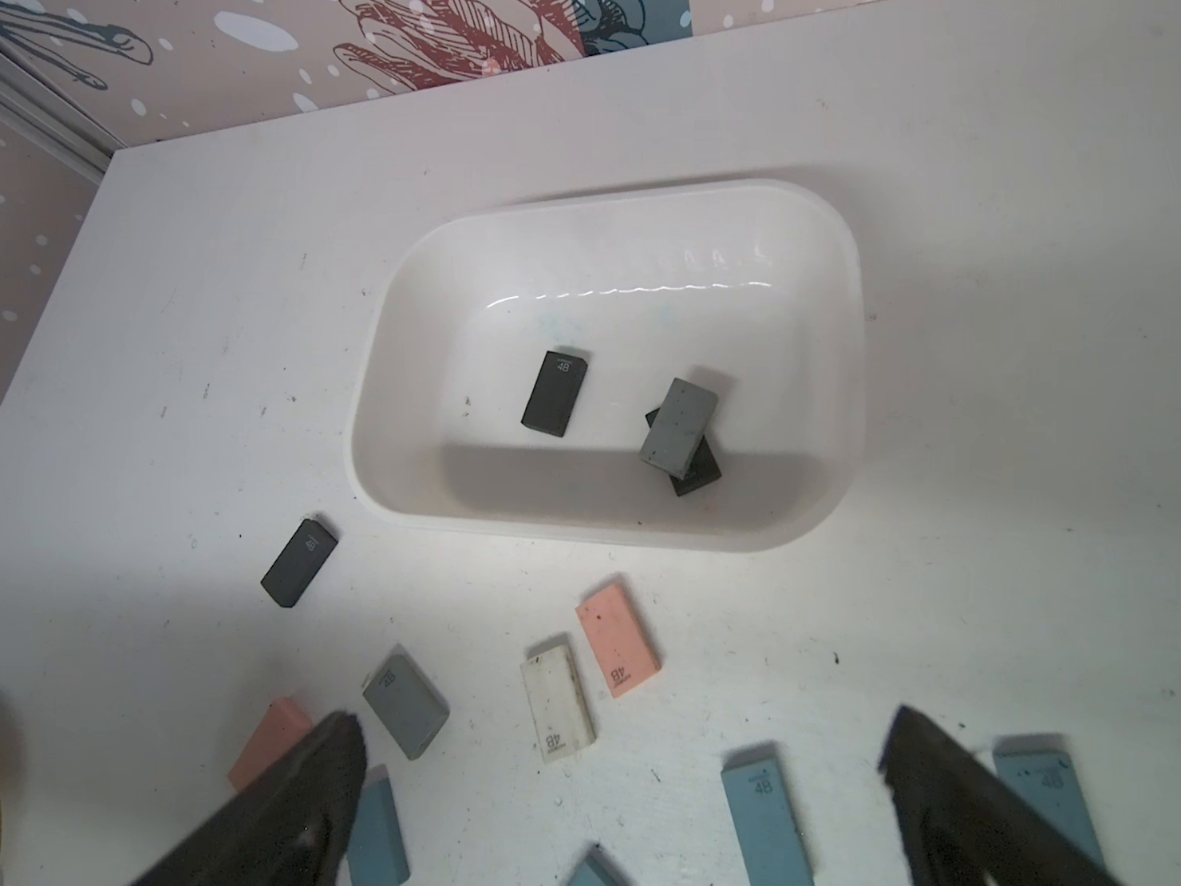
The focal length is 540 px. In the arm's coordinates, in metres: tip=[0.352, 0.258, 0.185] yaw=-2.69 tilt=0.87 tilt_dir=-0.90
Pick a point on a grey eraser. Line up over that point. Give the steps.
Grey eraser: pixel (678, 423)
Where the gripper would land: (718, 691)
Gap right in the picture ~ -0.011 m
Gap up in the picture ~ 0.117 m
Picture right, in the arm's axes = (cos(yaw), sin(yaw)) = (cos(-2.69), sin(-2.69)) = (-0.900, -0.436)
Picture up, in the arm's axes = (-sin(yaw), cos(yaw)) = (0.436, -0.900)
Move = gap right * picture right + gap up * picture up = -0.011 * (-0.900, -0.436) + 0.117 * (0.436, -0.900) = (0.061, -0.101) m
Target = tip + move = (0.352, 0.258) + (0.061, -0.101) = (0.413, 0.157) m
Length of the move = sqrt(0.061**2 + (-0.101)**2) = 0.118 m
Lined up to begin with (within 0.02 m)? 0.118 >= 0.02, so no
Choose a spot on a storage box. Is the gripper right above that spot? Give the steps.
Storage box: pixel (383, 375)
Where the gripper would land: (718, 691)
Gap right in the picture ~ -0.167 m
Gap up in the picture ~ 0.146 m
Picture right, in the arm's axes = (cos(yaw), sin(yaw)) = (cos(-2.69), sin(-2.69)) = (-0.900, -0.436)
Picture up, in the arm's axes = (-sin(yaw), cos(yaw)) = (0.436, -0.900)
Move = gap right * picture right + gap up * picture up = -0.167 * (-0.900, -0.436) + 0.146 * (0.436, -0.900) = (0.214, -0.059) m
Target = tip + move = (0.352, 0.258) + (0.214, -0.059) = (0.566, 0.199) m
Length of the move = sqrt(0.214**2 + (-0.059)**2) = 0.222 m
Lined up (within 0.02 m)? 0.222 >= 0.02, so no
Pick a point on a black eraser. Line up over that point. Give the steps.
Black eraser: pixel (554, 393)
Where the gripper would land: (718, 691)
Gap right in the picture ~ -0.083 m
Gap up in the picture ~ 0.146 m
Picture right, in the arm's axes = (cos(yaw), sin(yaw)) = (cos(-2.69), sin(-2.69)) = (-0.900, -0.436)
Picture up, in the arm's axes = (-sin(yaw), cos(yaw)) = (0.436, -0.900)
Move = gap right * picture right + gap up * picture up = -0.083 * (-0.900, -0.436) + 0.146 * (0.436, -0.900) = (0.138, -0.095) m
Target = tip + move = (0.352, 0.258) + (0.138, -0.095) = (0.490, 0.163) m
Length of the move = sqrt(0.138**2 + (-0.095)**2) = 0.168 m
Lined up to begin with (within 0.02 m)? 0.168 >= 0.02, so no
